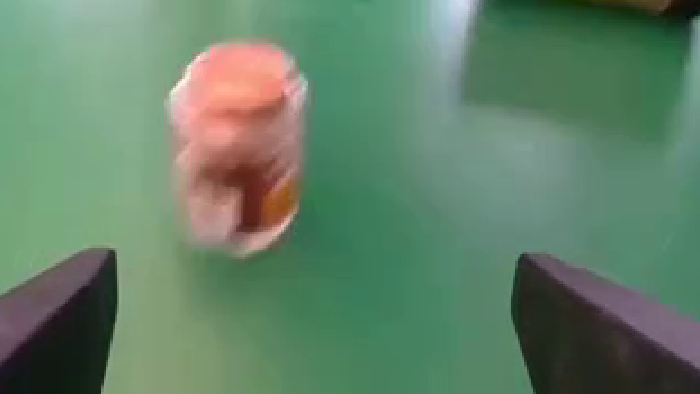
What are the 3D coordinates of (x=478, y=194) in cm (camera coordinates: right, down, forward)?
(4.5, -0.1, 27.2)

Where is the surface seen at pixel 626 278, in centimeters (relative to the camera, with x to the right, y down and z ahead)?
(8.9, 2.6, 25.5)

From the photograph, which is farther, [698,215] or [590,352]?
[698,215]

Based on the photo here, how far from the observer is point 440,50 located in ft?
1.082

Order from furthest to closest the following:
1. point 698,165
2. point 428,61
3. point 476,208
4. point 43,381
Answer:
point 428,61, point 698,165, point 476,208, point 43,381

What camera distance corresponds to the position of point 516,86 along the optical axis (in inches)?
12.52

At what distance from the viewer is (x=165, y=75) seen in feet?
0.969

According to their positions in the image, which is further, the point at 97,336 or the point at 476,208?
the point at 476,208

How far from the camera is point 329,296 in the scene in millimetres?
232

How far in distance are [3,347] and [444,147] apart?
231 mm

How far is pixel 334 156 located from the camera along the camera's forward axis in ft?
0.902

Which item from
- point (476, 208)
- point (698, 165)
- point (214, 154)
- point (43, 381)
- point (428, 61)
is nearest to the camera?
point (43, 381)

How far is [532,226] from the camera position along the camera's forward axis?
0.866 ft

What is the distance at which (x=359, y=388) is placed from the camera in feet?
0.698

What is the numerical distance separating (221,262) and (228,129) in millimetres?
56

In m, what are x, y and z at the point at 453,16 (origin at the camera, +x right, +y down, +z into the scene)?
(0.048, -0.085, 0.350)

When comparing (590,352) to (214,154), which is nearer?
(590,352)

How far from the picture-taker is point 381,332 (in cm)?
22.6

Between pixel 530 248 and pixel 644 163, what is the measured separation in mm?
71

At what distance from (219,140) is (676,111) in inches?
8.26

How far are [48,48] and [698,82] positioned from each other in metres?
0.283

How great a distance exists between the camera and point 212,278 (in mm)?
230

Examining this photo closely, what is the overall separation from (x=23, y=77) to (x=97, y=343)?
226 millimetres
